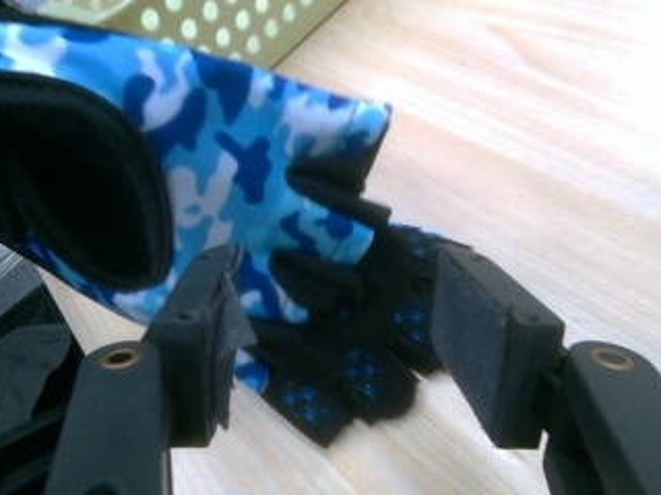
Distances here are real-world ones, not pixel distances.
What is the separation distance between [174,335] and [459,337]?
5.5 cm

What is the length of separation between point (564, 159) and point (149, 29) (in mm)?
190

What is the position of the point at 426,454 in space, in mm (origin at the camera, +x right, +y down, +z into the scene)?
(30, 66, 145)

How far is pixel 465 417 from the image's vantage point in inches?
5.80

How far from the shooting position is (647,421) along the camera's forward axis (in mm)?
55

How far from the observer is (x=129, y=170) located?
0.108 metres

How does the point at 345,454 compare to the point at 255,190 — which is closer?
the point at 255,190

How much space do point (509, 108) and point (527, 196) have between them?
0.050 meters

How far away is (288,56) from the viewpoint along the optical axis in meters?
0.273

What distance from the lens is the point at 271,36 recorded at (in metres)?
0.255

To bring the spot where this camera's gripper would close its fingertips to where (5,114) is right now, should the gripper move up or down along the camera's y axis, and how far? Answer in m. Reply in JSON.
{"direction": "up", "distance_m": 0.037}

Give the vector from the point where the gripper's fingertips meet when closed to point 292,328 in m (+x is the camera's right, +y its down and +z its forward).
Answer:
(-0.013, 0.022, 0.042)

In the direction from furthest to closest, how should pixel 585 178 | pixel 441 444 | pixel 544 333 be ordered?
pixel 585 178, pixel 441 444, pixel 544 333

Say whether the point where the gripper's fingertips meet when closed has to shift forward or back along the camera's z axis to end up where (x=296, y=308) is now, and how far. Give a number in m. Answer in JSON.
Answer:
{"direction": "forward", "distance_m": 0.038}

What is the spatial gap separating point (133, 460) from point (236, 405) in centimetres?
13.0

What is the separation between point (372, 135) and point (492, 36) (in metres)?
0.149

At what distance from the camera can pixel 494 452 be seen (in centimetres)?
14.0

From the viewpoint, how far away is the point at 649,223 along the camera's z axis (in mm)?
166

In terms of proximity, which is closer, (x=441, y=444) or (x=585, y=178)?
(x=441, y=444)

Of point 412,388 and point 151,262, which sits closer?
point 151,262

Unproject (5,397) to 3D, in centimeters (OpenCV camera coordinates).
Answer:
(-22.4, 10.4, 29.1)

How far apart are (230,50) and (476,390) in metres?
0.221

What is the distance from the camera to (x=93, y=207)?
11.4cm

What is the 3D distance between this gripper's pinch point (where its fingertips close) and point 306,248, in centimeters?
3.1

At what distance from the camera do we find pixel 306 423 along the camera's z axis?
0.151m

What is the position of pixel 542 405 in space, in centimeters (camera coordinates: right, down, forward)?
(3.3, 2.5, 7.3)

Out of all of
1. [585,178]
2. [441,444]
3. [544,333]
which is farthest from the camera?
[585,178]
